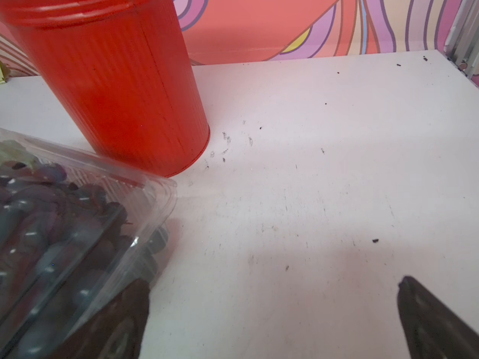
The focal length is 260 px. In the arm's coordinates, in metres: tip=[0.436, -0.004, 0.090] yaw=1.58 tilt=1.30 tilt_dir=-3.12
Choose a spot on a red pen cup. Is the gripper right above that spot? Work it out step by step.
Red pen cup: pixel (87, 13)
Going straight down, the gripper lands at: (279, 349)
Gap right in the image ≈ -0.113 m
Gap up in the image ≈ 0.125 m
Image right, in the arm's axes = (cos(yaw), sin(yaw)) = (cos(1.58), sin(1.58)) = (-0.009, 1.000)
Image up, in the arm's axes = (-sin(yaw), cos(yaw)) = (-1.000, -0.009)
Move = gap right × image right + gap up × image up = -0.113 × (-0.009, 1.000) + 0.125 × (-1.000, -0.009) = (-0.124, -0.114) m
Goal = tip + move = (0.436, -0.004) + (-0.124, -0.114) = (0.312, -0.118) m
Distance to move = √((-0.124)² + (-0.114)²) = 0.168 m
Lined up (within 0.02 m)? 0.168 ≥ 0.02, so no
